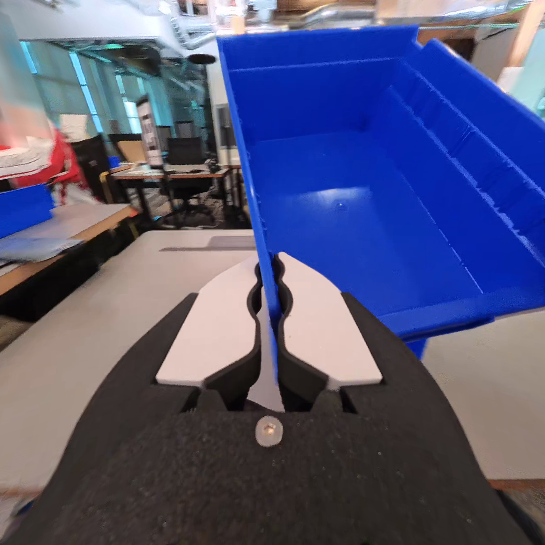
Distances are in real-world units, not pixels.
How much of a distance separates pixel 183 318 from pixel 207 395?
0.106ft

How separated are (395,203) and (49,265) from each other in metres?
0.734

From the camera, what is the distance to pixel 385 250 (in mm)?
230

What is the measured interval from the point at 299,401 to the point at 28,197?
903 mm

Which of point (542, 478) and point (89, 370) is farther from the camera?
point (89, 370)

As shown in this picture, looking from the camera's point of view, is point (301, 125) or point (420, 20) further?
point (420, 20)

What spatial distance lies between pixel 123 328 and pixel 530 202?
23.24 inches

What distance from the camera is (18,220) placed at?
0.630 meters

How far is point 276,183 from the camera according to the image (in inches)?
10.67

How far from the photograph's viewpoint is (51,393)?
34.5cm

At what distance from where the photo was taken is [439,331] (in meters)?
0.154

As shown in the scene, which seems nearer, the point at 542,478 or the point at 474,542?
the point at 474,542

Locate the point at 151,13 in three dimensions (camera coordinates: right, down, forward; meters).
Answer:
(-1.950, -4.181, 3.691)

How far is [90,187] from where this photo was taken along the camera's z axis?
1303mm

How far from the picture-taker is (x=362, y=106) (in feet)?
0.958

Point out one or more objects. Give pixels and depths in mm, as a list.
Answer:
- blue bin (368, 206): 256 mm
- bench (73, 324): 467 mm

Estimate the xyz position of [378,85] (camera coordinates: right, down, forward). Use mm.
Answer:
(127, -224, 274)

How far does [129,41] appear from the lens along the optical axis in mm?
4069
